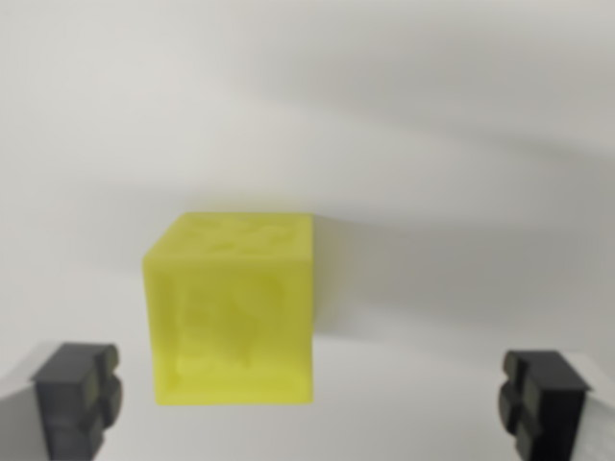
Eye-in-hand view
Query: Is the spot at pixel (192, 61) or the spot at pixel (287, 280) the nearer one?
Result: the spot at pixel (287, 280)
Query: How far is the spot at pixel (287, 280) located from the spot at pixel (29, 120)?
Result: approximately 123 mm
Query: I need to know: is the spot at pixel (74, 22) nearer the camera than the spot at pixel (553, 306) is? Yes or no?
Result: yes
